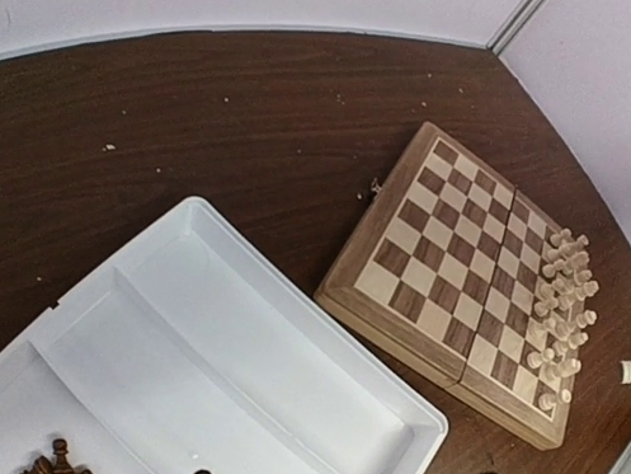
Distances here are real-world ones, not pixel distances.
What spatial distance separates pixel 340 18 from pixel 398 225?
1.295ft

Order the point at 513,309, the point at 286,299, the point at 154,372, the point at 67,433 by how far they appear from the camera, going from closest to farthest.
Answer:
the point at 67,433
the point at 154,372
the point at 286,299
the point at 513,309

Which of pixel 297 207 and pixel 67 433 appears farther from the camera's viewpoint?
pixel 297 207

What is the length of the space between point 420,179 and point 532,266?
16.3 cm

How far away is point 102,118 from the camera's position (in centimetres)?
38.1

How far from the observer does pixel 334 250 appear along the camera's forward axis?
392mm

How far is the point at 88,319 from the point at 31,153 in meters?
0.178

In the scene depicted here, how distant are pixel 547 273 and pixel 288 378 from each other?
1.057 feet

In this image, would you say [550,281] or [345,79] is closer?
[550,281]

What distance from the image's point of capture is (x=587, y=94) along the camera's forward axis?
27.06 inches

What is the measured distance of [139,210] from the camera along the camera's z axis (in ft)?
1.139

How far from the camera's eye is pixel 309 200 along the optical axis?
413 mm

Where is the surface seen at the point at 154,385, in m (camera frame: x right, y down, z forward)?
(-0.116, 0.103, 0.278)

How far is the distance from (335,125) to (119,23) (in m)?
0.304

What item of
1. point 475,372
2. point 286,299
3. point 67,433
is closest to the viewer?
point 67,433

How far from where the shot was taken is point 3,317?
262 mm

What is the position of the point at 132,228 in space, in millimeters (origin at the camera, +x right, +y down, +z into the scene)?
(-153, -9, 337)

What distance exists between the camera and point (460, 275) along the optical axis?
39.7 cm

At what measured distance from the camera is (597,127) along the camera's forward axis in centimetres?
68.4

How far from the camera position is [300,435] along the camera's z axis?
11.54 inches

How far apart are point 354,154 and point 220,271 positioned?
0.211 m

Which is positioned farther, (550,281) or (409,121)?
(409,121)

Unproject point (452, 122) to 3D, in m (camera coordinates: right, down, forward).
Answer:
(0.193, -0.165, 0.575)
